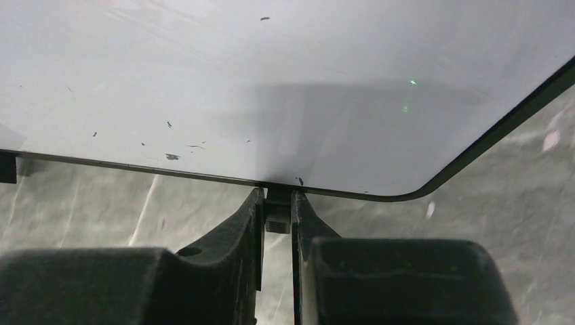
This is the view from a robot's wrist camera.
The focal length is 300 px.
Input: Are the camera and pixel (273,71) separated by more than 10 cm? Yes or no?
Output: no
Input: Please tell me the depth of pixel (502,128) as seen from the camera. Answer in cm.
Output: Roughly 9.4 cm.
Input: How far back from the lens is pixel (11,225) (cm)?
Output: The depth is 17.6 cm.
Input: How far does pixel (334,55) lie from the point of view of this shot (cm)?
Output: Looks like 7.5 cm.
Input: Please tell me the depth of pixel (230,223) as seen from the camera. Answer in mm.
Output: 102 mm or so.
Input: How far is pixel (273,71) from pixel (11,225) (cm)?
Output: It comes to 20.1 cm.
